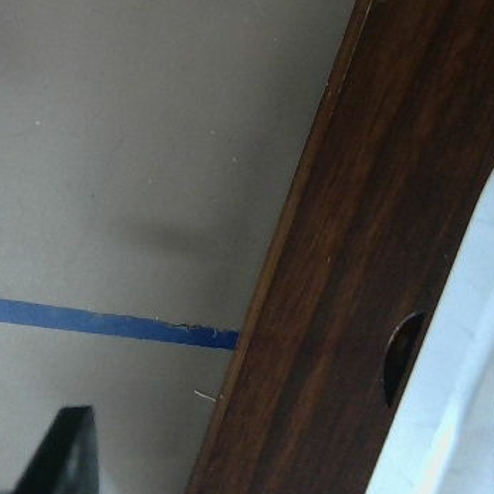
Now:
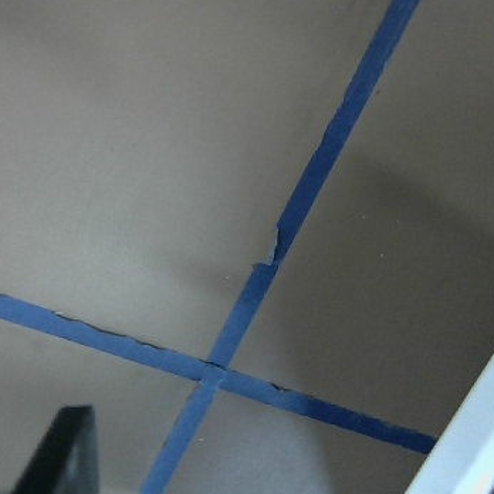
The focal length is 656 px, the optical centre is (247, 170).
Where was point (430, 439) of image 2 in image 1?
[151, 322]
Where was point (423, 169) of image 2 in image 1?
[61, 17]
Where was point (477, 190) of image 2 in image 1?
[133, 37]
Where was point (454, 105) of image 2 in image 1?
out of view
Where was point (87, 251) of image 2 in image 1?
out of view
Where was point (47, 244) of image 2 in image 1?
out of view
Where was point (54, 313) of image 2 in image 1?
out of view
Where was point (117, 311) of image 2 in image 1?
out of view
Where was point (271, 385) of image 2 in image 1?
out of view
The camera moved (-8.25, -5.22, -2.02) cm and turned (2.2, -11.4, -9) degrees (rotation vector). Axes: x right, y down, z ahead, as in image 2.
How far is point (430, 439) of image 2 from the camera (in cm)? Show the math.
Same point in image 1: (151, 322)
Lens distortion: small
Without the rotation = (151, 322) rotated by (-2.2, 11.4, 9) degrees = (257, 340)
Disparity in x = 257 − 430 = -173 px
Pixels from centre = 257 − 247 = 10 px
Depth = (focal length × move right − pixels from centre × move ahead) / disparity = (656 × (-8.25) − 10 × (-2.02)) / (-173) = (-5412 − (-20.2)) / (-173) = -5391.8 / (-173) = 31.2 cm
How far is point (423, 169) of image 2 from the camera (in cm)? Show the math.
Same point in image 1: (61, 17)
Lens distortion: small
Without the rotation = (61, 17) rotated by (-2.2, 11.4, 9) degrees = (220, 32)
Disparity in x = 220 − 423 = -203 px
Pixels from centre = 220 − 247 = -27 px
Depth = (focal length × move right − pixels from centre × move ahead) / disparity = (656 × (-8.25) − (-27) × (-2.02)) / (-203) = (-5412 − 54.54) / (-203) = -5466.54 / (-203) = 26.9 cm
